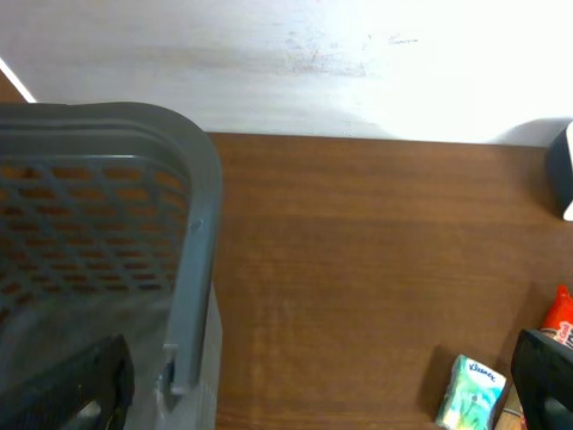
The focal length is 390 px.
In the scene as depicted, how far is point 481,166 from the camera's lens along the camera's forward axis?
1.889 feet

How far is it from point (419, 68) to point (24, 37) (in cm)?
51.2

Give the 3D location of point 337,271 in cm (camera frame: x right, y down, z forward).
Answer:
(6.6, 7.3, 49.7)

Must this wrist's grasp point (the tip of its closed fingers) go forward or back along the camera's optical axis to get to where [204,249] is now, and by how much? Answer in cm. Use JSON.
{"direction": "forward", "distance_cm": 10.9}

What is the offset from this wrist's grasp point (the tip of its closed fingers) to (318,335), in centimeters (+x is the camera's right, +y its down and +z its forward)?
(3.0, 10.8, 36.1)

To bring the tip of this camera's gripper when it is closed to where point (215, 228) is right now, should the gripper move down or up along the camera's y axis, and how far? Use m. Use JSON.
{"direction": "up", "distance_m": 0.027}

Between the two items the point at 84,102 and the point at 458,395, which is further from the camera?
the point at 84,102

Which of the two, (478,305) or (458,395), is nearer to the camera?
(458,395)

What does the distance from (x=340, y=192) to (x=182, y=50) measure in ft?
0.93

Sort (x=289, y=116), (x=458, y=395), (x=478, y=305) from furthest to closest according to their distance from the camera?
(x=289, y=116) → (x=478, y=305) → (x=458, y=395)

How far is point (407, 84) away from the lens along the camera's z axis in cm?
52.2

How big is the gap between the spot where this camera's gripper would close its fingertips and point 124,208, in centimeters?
26.3

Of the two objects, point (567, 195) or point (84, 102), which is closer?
point (567, 195)

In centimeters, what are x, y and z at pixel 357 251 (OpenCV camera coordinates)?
(9.5, 4.9, 51.0)

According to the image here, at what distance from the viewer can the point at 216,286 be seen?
0.49 metres

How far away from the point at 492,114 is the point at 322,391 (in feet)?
1.48

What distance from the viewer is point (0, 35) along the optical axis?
52.8cm

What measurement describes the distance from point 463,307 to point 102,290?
428 mm

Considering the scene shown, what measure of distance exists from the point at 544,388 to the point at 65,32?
61.0 centimetres

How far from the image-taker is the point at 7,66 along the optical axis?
1.875ft

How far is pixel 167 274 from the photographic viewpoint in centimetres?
41.4

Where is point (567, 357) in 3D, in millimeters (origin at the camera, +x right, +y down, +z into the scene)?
(57, 29, 72)

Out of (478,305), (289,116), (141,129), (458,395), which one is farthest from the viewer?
(289,116)

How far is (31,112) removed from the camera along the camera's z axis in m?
0.26

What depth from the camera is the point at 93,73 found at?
1.854 feet

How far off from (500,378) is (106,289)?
442mm

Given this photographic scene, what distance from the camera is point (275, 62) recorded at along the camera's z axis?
1.695 feet
